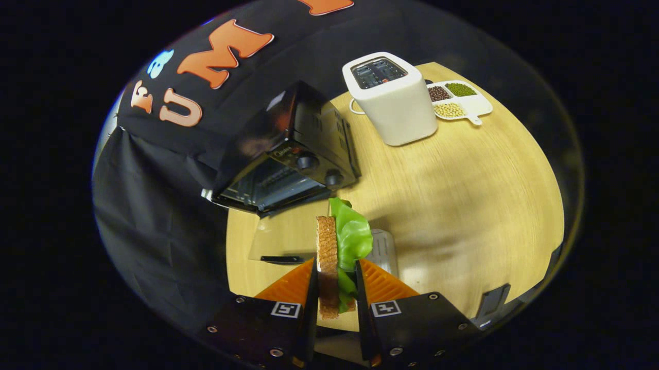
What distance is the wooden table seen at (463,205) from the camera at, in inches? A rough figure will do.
roughly 8 inches
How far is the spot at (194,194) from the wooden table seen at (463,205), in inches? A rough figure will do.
roughly 50 inches
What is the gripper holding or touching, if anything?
A sandwich with lettuce
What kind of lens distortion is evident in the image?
Strong fisheye distortion
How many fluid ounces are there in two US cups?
There are 16 US fluid ounces in two US cups.
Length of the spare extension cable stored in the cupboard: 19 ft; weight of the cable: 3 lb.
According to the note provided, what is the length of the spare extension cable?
19 ft
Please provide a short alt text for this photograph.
A gripper with orange fingers holds a sandwich above a light wooden table bearing kitchen appliances.
